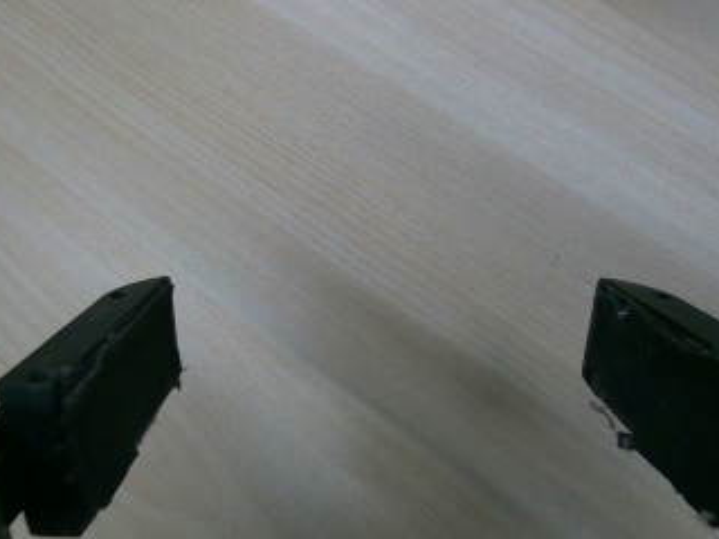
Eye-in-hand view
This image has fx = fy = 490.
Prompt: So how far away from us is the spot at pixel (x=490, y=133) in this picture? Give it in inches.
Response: about 5.3 inches

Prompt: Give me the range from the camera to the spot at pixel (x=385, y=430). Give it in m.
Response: about 0.131 meters

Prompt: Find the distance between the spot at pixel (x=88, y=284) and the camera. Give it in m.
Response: about 0.147 meters

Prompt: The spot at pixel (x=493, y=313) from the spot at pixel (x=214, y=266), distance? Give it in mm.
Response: about 80 millimeters

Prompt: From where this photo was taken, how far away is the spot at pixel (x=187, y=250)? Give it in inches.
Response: about 5.7 inches

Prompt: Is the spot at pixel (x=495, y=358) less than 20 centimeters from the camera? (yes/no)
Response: yes

